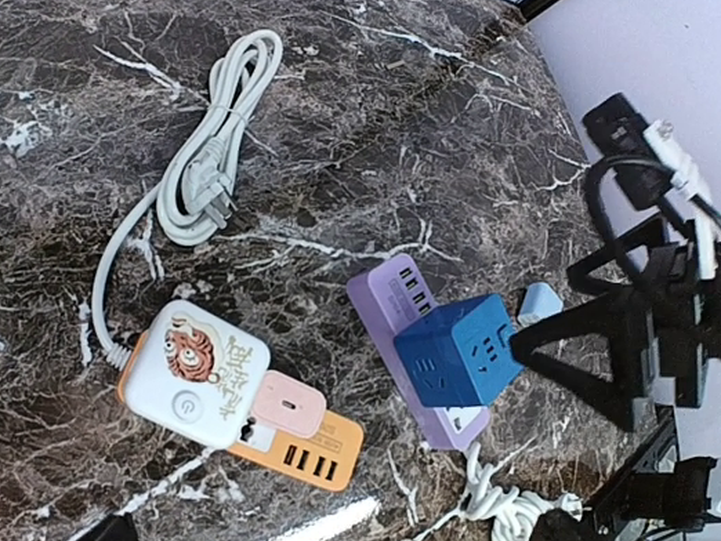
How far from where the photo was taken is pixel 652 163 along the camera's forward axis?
0.181 m

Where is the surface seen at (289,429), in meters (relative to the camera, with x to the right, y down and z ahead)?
(-0.036, 0.083, 0.235)

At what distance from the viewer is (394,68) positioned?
46.1 centimetres

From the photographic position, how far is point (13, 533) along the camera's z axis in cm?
19.4

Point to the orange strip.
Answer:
(307, 449)

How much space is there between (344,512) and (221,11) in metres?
0.424

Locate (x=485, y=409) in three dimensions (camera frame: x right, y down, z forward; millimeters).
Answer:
(104, 112, 369)

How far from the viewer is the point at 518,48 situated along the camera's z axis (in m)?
0.631

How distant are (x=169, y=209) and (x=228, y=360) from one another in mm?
122

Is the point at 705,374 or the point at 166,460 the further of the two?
the point at 166,460

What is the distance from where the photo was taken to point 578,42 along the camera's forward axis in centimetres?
68.5

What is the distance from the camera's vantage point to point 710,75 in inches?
20.57

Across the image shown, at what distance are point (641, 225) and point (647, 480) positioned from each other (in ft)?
1.366

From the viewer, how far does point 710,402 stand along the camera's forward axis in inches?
23.69

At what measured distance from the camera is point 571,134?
0.645 metres

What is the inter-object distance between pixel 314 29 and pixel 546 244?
346 mm

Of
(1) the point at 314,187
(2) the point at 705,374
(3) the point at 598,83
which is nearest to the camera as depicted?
(2) the point at 705,374

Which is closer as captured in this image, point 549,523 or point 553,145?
point 549,523
